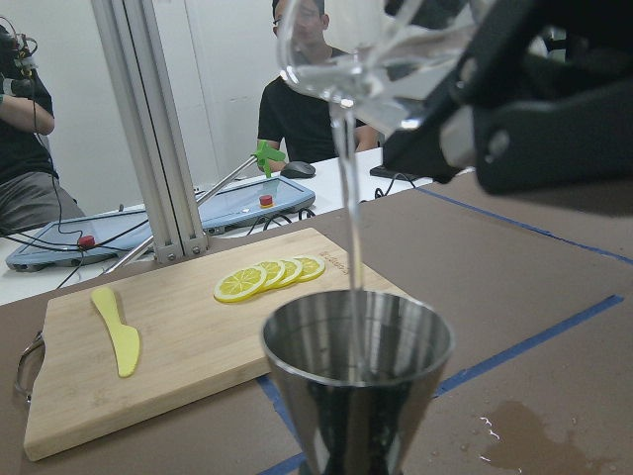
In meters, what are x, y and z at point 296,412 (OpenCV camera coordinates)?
(-0.005, 0.043, 0.114)

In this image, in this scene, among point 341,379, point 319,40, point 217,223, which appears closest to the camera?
point 319,40

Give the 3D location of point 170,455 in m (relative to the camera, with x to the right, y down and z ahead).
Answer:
(-0.101, 0.148, 0.316)

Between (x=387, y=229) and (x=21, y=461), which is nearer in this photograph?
(x=21, y=461)

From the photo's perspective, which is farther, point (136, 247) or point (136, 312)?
point (136, 247)

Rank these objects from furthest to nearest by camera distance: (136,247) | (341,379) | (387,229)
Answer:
(136,247) > (387,229) > (341,379)

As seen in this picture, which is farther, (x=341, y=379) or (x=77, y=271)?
(x=77, y=271)

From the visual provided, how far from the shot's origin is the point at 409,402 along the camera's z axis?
0.106 metres

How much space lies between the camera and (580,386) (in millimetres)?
332

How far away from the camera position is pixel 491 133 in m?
0.091

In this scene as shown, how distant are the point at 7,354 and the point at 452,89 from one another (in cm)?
50.9

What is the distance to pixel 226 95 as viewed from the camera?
8.202ft

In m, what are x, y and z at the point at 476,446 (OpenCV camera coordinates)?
(0.102, 0.133, 0.295)

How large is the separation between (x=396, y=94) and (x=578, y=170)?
0.053m

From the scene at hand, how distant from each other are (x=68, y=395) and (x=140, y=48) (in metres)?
0.370

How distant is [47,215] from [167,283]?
38.46 inches

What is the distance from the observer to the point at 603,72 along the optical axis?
3.77 inches

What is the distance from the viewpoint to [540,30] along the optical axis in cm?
8.8

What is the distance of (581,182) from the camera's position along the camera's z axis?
7.5cm

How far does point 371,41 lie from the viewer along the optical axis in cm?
11.0

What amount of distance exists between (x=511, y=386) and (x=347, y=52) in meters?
0.308

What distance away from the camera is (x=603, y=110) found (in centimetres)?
6.9
